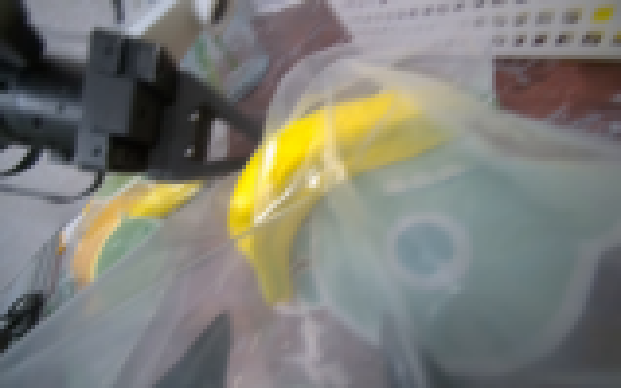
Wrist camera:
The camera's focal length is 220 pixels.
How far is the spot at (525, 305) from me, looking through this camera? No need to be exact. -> ~10 cm
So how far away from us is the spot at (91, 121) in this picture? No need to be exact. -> ~11 cm
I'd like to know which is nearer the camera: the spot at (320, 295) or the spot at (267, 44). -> The spot at (320, 295)
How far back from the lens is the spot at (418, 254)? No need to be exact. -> ~12 cm
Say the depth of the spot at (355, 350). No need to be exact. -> ~12 cm
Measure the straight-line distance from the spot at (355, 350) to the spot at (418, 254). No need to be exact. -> ~6 cm
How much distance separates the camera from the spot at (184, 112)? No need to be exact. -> ~14 cm
